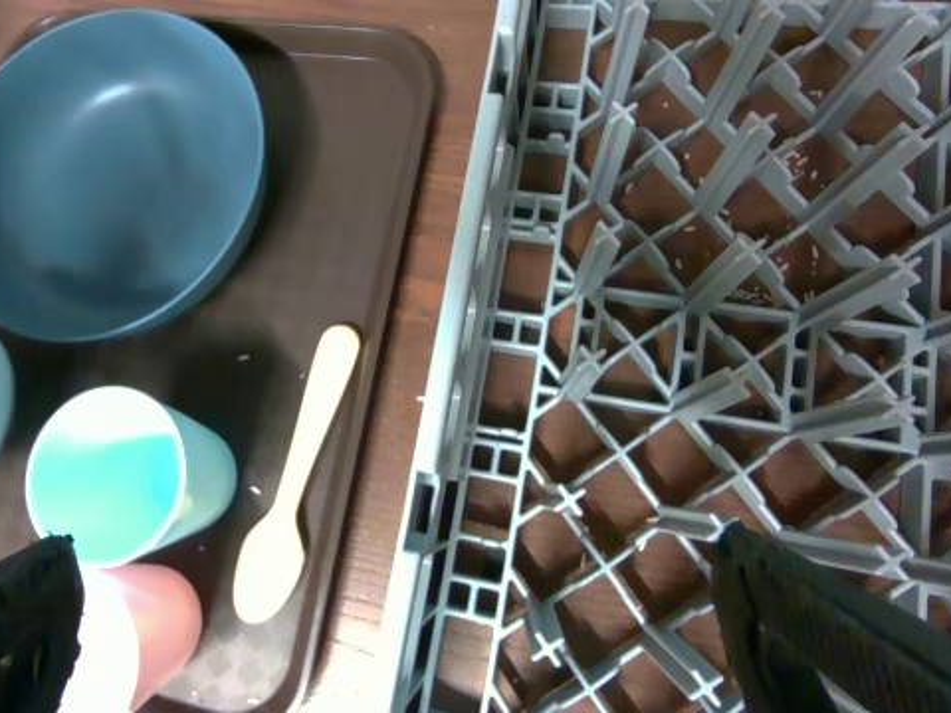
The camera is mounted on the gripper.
Question: The dishwasher rack at column 757, row 325 is to the right of the end effector, true?
Answer: Yes.

Question: Please estimate how far the dishwasher rack at column 757, row 325 lies ahead of the gripper tips along its pointing axis. (Unit: m)
Answer: Around 0.221 m.

Question: What left/right and up/down correction puts the brown tray at column 343, row 78 dead ahead of the jaws? (Unit: m)
Answer: Left by 0.028 m / up by 0.061 m.

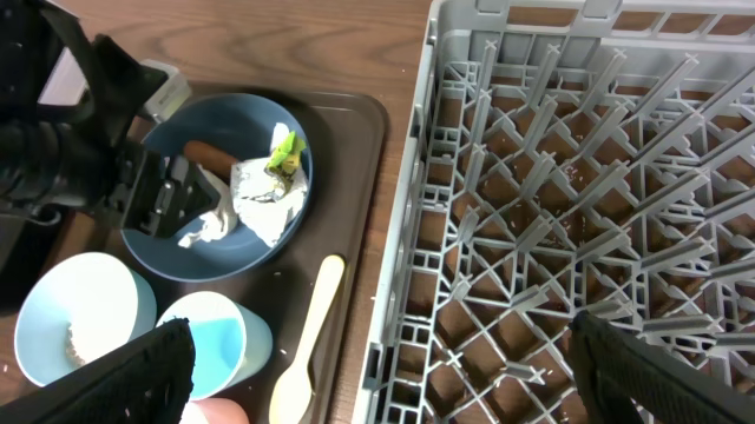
Question: The white bowl at column 90, row 295 is to the right of the end effector, true?
Answer: No.

Question: Please estimate how far the brown tray at column 342, row 118 lies ahead of the gripper tips along its pointing axis. (Unit: m)
Answer: Around 0.370 m.

Question: What left/right and up/down correction puts the yellow spoon at column 291, row 392 dead ahead of the jaws? (Unit: m)
Answer: Left by 0.074 m / down by 0.216 m.

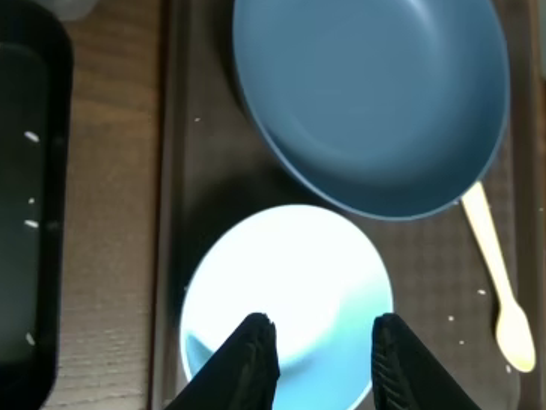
Question: The brown serving tray at column 223, row 181 is to the right of the end effector, true?
Answer: No.

Question: Please estimate how far the brown serving tray at column 223, row 181 lies ahead of the gripper tips along its pointing axis. (Unit: m)
Answer: Around 0.183 m.

